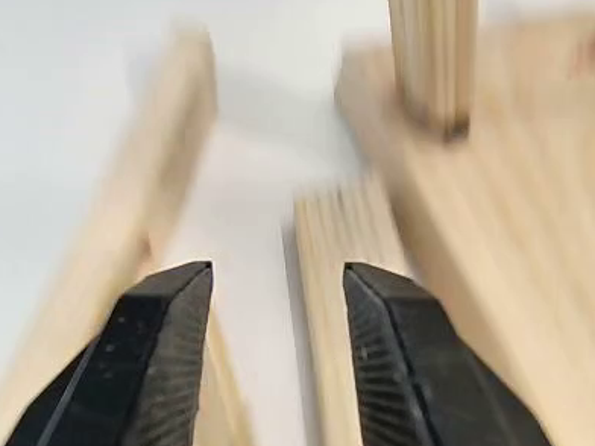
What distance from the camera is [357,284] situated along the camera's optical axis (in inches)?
3.39

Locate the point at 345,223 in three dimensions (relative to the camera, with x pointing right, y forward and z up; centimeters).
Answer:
(2.0, 19.4, 0.0)

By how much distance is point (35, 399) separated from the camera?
0.057 metres

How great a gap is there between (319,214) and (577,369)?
108mm

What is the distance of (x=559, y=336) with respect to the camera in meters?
0.156

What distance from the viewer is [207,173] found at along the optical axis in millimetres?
235

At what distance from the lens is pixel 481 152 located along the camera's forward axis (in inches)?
8.20

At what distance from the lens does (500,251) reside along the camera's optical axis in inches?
6.99

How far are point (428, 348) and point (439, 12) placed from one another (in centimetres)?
14.7

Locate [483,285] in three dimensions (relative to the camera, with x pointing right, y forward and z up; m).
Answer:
(0.067, 0.167, -0.023)

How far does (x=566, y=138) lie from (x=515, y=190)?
43mm

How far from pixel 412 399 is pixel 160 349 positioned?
0.036 metres

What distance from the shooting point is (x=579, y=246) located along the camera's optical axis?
0.592ft

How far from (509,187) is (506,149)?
2.2 cm

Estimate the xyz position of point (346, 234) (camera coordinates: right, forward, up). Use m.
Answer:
(0.020, 0.191, -0.005)

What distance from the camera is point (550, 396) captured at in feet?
0.467

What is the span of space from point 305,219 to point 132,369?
0.142 metres

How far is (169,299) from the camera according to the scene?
0.072 m
